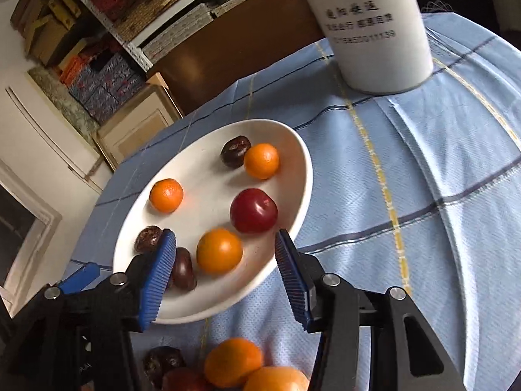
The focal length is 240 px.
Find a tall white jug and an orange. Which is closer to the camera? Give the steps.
Tall white jug: pixel (369, 9), depth ≈ 15.7 cm
Orange: pixel (219, 250), depth ≈ 17.9 cm
Compare the depths: 15.7 < 17.9
Closer: tall white jug
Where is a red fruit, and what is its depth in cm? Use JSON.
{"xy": [254, 211], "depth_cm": 18.5}
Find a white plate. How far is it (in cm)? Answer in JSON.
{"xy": [201, 181], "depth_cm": 31.8}
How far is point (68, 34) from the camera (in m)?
1.001
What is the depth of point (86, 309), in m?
0.061
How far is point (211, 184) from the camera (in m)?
0.298
